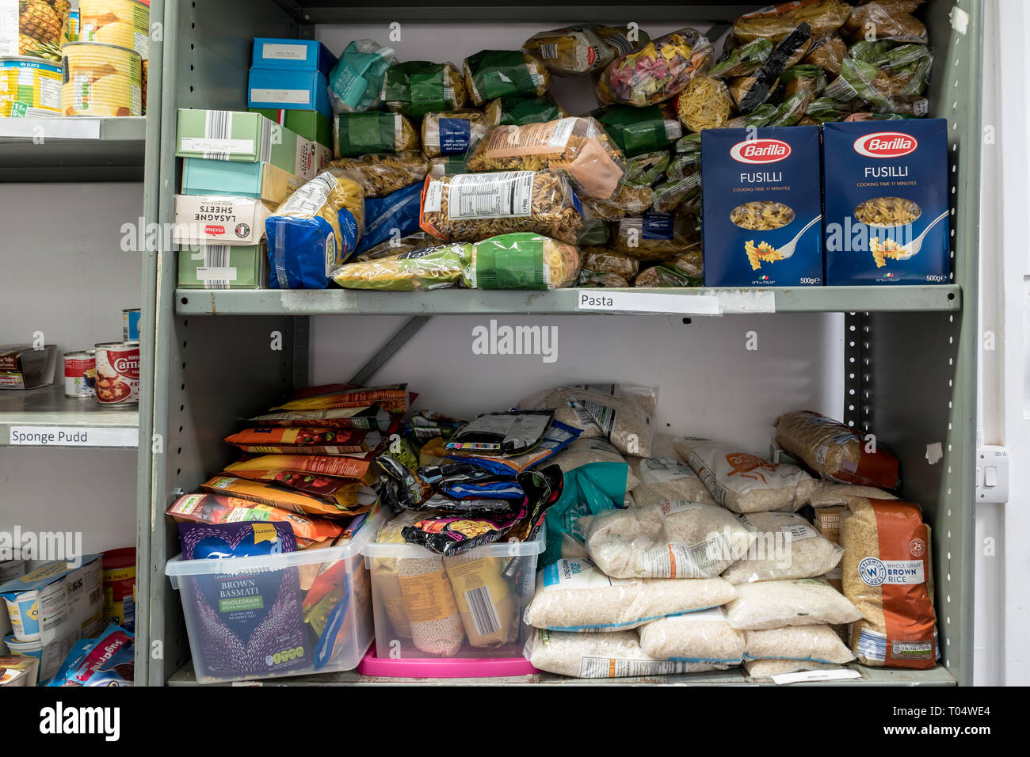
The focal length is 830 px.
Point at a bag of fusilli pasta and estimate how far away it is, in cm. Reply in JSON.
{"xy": [501, 206], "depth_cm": 97.3}
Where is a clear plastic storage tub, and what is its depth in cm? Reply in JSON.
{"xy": [278, 610], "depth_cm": 98.4}
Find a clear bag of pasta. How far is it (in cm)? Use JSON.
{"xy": [555, 153], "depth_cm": 102.1}
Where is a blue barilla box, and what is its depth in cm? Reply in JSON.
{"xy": [886, 201], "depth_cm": 98.0}
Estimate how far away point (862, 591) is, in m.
1.011
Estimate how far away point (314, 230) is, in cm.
96.0
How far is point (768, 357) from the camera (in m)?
1.293
